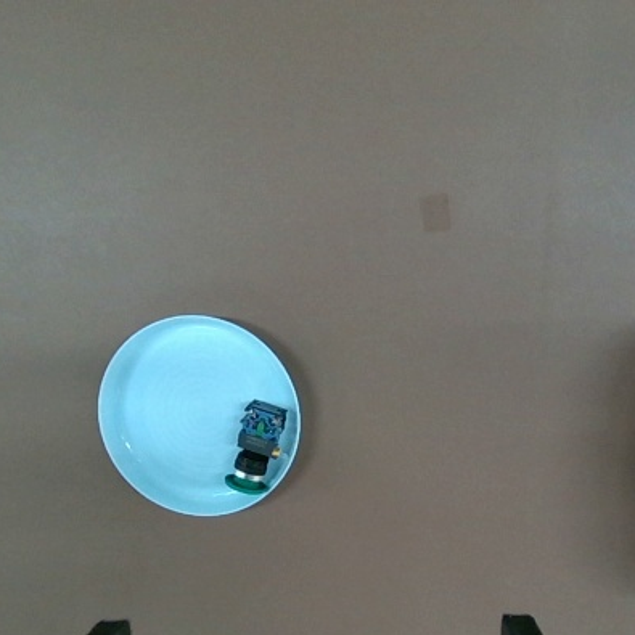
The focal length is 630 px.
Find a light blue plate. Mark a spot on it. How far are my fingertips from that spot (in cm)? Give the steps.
Where the fingertips would meet: pixel (321, 628), depth ≈ 16.4 cm
Light blue plate: pixel (179, 385), depth ≈ 56.9 cm
Ahead = object depth - fingertip depth = 56.9 - 16.4 = 40.5 cm
Right of the fingertips ≈ -15.5 cm
Down from the fingertips ≈ -6.9 cm
Distance = √(ahead² + right² + down²) = √(40.5² + (-15.5)² + (-6.9)²) = 43.9 cm
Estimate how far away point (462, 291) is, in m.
0.536
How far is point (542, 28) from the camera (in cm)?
49.2
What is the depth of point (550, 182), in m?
0.513
